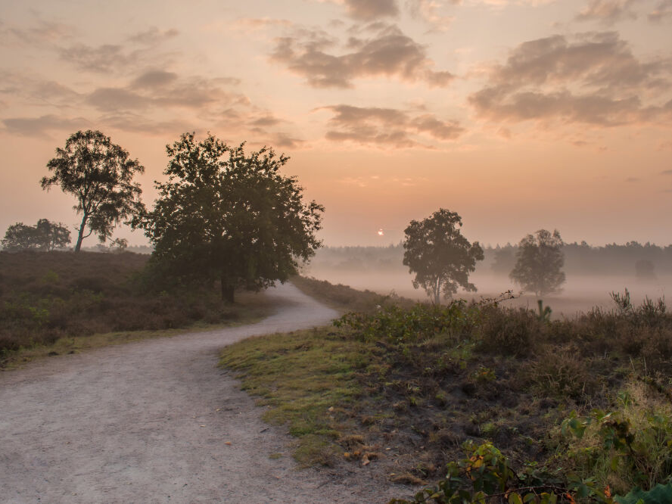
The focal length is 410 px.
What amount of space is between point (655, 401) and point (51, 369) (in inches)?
494

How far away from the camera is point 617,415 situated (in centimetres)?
405

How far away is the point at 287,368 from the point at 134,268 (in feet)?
90.7

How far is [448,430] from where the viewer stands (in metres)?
5.57

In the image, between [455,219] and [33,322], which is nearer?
[33,322]

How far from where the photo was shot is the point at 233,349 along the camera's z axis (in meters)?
12.5

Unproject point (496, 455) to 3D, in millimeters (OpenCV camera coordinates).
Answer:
(1437, 1815, 3606)

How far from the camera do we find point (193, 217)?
23.0 metres

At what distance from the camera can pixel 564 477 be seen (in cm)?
395

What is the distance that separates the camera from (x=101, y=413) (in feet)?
23.7

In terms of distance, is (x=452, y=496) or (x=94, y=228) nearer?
(x=452, y=496)

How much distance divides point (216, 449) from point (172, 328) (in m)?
12.8

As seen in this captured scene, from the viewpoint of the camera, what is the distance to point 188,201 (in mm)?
23349

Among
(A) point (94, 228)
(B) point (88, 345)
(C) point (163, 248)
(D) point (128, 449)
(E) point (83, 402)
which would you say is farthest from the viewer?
(A) point (94, 228)

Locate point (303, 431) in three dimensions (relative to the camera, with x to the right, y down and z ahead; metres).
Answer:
(-0.47, 2.64, 5.96)

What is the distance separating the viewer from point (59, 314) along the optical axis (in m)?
16.4

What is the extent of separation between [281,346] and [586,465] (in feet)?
28.6

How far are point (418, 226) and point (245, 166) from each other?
2825cm

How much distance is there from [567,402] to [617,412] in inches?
68.1

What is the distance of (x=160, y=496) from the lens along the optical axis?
438 cm

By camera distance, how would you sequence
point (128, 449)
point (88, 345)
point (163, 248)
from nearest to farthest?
point (128, 449), point (88, 345), point (163, 248)

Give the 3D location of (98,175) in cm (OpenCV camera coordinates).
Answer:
(-2423, -782, 4167)

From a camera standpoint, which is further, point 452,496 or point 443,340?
point 443,340
